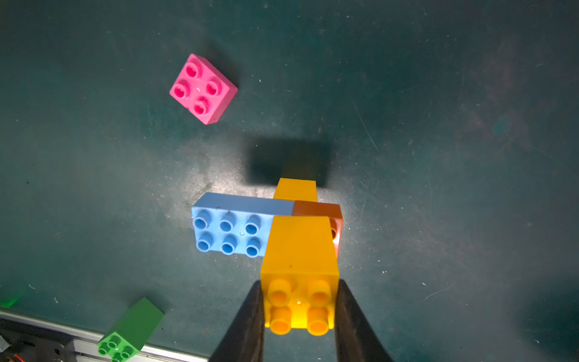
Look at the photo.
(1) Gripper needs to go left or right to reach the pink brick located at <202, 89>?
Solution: Left.
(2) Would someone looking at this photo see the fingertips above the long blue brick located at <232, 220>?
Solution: No.
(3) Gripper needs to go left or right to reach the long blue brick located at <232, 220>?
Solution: Left.
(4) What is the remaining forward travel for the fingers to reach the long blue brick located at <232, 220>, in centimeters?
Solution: 4.0 centimeters.
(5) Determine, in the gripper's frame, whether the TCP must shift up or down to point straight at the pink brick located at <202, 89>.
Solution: Up.
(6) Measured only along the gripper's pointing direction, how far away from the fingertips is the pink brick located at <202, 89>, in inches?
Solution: 3.6 inches.
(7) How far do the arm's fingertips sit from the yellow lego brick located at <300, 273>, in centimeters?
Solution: 2.1 centimeters.
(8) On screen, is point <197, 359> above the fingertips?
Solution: No.
